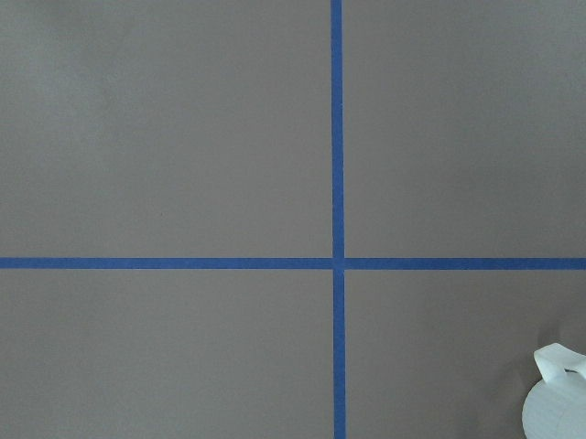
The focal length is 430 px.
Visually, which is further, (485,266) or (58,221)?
(58,221)

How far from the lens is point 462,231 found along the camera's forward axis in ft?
1.20

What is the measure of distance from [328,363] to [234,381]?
0.269 feet

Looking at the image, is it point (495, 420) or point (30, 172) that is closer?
point (495, 420)

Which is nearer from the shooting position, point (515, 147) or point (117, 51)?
point (515, 147)

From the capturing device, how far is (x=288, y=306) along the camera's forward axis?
1.212 ft

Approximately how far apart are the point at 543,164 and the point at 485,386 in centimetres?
19.6

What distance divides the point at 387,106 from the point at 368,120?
0.02m

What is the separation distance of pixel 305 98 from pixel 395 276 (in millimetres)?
177

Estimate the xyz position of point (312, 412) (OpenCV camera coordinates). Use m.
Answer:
(0.016, 0.162, 0.361)

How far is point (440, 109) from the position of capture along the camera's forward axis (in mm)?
375

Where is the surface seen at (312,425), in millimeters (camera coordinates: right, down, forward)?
(16, 172, 360)

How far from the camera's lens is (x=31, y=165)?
0.39 metres

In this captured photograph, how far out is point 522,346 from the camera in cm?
35.5

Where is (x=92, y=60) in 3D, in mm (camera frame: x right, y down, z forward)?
(-189, -151, 398)

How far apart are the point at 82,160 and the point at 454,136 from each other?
0.34 m

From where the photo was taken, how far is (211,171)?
1.256 feet

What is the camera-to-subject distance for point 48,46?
0.40 m

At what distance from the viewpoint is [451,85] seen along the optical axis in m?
0.38

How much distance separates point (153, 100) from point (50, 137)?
0.10 meters

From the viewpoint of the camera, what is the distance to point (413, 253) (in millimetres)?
367
